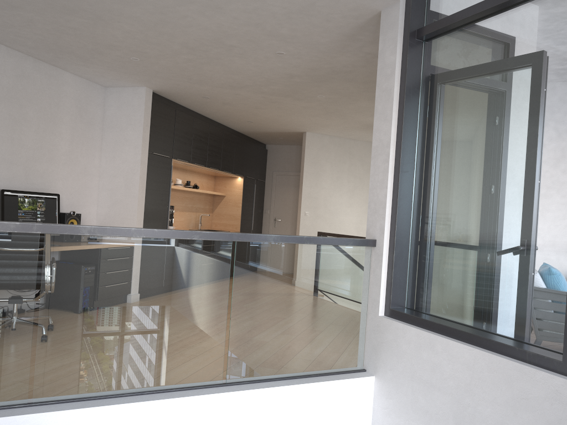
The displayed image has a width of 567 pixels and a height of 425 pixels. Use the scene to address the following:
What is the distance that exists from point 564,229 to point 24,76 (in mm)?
5105

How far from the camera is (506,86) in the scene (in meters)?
2.68

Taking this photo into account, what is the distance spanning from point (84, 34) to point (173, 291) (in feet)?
9.34

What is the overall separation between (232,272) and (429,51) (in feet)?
21.9

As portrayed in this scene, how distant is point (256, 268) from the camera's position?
9.67 ft

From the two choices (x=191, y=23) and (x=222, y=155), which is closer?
(x=191, y=23)

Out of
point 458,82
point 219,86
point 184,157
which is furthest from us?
point 184,157

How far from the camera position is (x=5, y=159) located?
4946 mm

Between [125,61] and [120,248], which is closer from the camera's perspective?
[120,248]

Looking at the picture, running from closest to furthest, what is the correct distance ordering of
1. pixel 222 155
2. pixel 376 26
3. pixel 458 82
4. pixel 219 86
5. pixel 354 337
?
1. pixel 458 82
2. pixel 354 337
3. pixel 376 26
4. pixel 219 86
5. pixel 222 155

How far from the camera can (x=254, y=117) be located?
24.8 ft

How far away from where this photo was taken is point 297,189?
10.3m

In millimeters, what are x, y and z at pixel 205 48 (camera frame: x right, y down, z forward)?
(-720, -1508, 4509)

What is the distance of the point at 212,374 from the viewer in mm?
2839

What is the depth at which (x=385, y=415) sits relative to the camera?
313 cm

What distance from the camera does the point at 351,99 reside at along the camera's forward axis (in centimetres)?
606

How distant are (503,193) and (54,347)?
247 centimetres

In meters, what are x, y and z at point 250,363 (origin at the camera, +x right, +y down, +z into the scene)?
(-0.20, 0.91, 2.95)

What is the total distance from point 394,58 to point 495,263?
1494 mm

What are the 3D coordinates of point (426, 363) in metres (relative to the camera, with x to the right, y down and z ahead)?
(0.83, 0.88, 2.85)

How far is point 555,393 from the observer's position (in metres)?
2.15

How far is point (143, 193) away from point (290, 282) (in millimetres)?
3716

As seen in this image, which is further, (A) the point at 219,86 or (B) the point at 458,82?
(A) the point at 219,86
